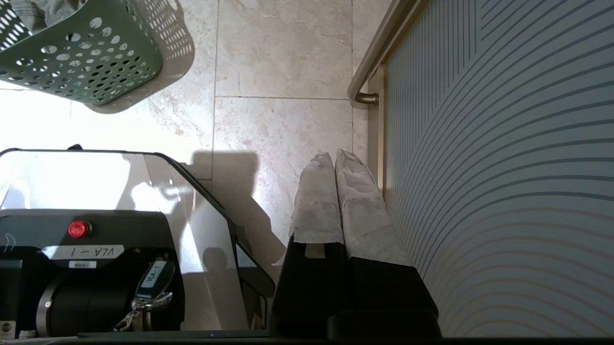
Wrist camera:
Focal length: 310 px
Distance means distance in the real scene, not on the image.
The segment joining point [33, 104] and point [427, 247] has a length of 0.891 meters.
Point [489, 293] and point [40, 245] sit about 0.599 meters from each other.
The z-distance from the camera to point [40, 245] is 0.460 meters.
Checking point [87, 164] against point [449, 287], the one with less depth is point [449, 287].
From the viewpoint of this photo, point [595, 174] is 0.188 meters away.
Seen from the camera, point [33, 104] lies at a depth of 0.711 meters.
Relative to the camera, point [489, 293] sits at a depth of 0.284 meters.
